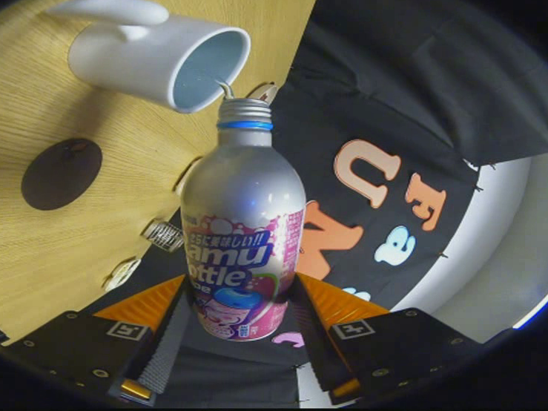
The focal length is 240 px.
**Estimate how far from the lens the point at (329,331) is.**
0.084m

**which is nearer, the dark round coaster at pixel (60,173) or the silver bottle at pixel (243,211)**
the silver bottle

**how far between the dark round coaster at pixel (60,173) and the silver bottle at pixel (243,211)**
0.199m

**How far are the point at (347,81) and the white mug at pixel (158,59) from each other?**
0.862m

